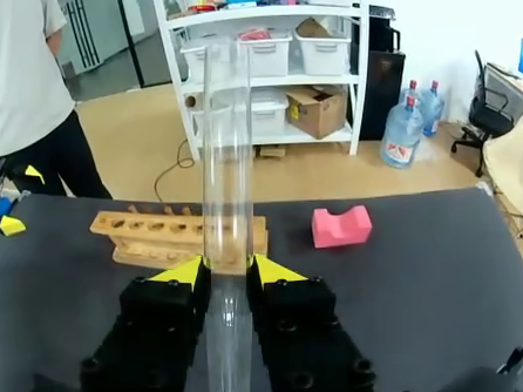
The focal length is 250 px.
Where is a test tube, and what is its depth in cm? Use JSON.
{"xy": [226, 117], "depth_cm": 11.5}
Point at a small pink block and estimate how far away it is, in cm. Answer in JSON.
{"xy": [350, 228], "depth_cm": 32.0}
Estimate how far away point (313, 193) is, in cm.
143.2
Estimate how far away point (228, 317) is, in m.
0.098
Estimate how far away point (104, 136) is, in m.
2.359
